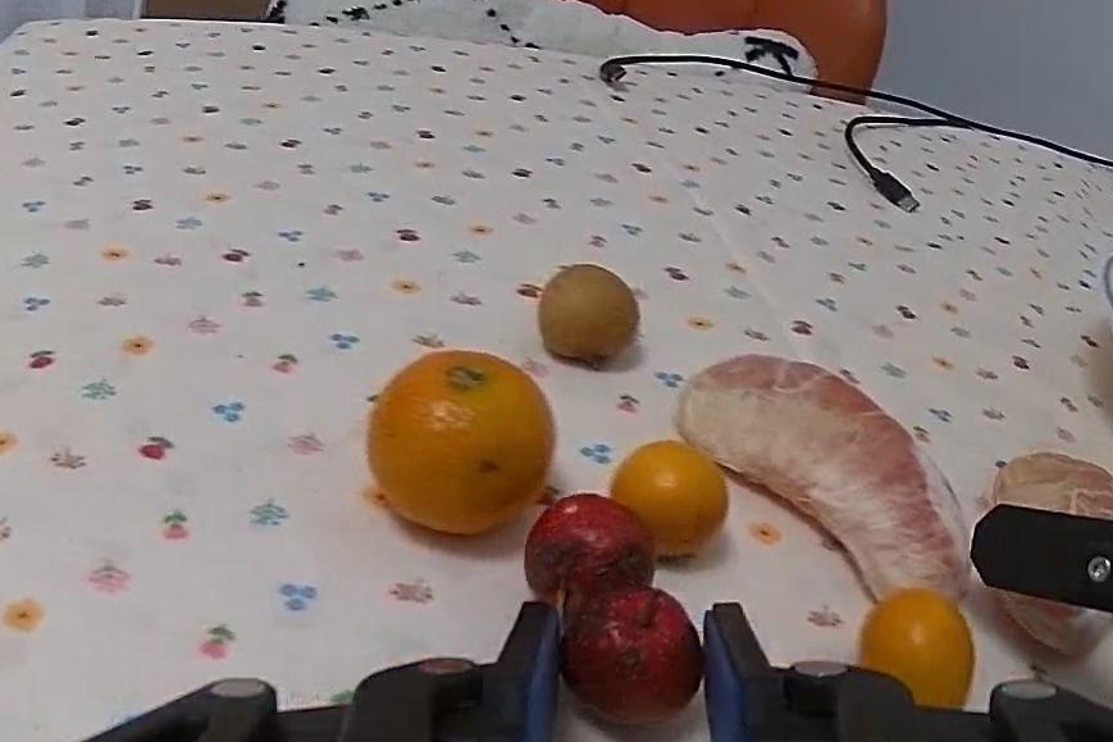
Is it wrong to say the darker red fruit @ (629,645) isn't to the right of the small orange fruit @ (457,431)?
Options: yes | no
yes
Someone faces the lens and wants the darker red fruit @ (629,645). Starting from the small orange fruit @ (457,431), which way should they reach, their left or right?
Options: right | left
left
